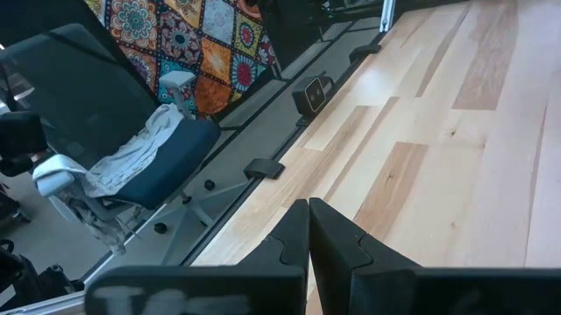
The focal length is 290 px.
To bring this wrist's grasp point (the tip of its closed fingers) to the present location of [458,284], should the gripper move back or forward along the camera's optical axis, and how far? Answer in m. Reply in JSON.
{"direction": "back", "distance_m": 0.073}

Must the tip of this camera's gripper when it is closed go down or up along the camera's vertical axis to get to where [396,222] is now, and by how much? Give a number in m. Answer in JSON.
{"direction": "down", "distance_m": 0.040}

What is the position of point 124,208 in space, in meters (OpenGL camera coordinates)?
(-0.664, -0.206, -1.199)

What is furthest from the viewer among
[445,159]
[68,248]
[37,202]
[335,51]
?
[335,51]

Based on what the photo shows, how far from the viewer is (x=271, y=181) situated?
37.1 centimetres

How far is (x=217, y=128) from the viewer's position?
123.1 centimetres

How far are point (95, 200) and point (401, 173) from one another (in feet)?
4.054

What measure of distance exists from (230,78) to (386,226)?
7.853ft

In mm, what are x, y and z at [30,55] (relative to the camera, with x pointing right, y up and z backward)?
(-933, 388, -1047)

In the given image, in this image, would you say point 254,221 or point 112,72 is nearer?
point 254,221

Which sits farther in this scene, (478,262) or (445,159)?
(445,159)

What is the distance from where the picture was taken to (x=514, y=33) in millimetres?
441

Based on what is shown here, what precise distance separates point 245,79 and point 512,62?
2379mm

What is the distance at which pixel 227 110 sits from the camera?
2.507 metres

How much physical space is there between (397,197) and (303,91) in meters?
0.218

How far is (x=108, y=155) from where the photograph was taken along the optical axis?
1271 millimetres

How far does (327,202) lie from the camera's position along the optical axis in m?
0.312

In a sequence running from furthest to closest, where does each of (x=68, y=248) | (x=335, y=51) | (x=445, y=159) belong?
(x=335, y=51) > (x=68, y=248) > (x=445, y=159)

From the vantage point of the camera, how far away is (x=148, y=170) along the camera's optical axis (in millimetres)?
1111

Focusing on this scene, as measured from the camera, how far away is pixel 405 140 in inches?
13.52

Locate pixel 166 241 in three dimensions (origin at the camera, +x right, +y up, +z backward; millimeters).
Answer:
(-598, -418, -1466)

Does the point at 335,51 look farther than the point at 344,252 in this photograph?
Yes

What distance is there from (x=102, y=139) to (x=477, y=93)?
136.4 cm

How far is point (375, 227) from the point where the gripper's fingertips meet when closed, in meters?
0.182

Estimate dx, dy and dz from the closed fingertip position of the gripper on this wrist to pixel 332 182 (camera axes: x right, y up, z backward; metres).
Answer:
(0.048, -0.007, -0.222)

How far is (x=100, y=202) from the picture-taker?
3.849ft

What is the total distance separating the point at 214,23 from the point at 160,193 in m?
1.739
